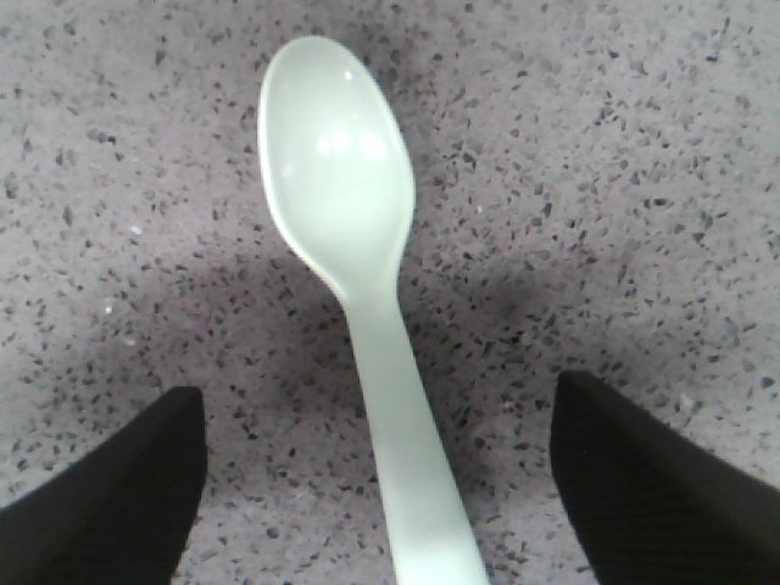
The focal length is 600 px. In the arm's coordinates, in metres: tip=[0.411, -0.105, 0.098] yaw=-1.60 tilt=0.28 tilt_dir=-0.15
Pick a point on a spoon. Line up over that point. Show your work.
Spoon: at (334, 157)
Spot straight below the gripper: (371, 389)
Offset right in the image ≈ -0.010 m
Offset up in the image ≈ 0.053 m
Image right, in the arm's axes = (cos(yaw), sin(yaw)) = (cos(-1.60), sin(-1.60)) = (-0.029, -1.000)
Image up, in the arm's axes = (-sin(yaw), cos(yaw)) = (1.000, -0.029)
Move = offset right * image right + offset up * image up = -0.010 * (-0.029, -1.000) + 0.053 * (1.000, -0.029) = (0.053, 0.008) m
Goal = tip + move = (0.411, -0.105) + (0.053, 0.008) = (0.464, -0.097) m
Length of the move = sqrt(0.053^2 + 0.008^2) = 0.054 m
Lined up already (within 0.02 m)? 0.054 >= 0.02, so no
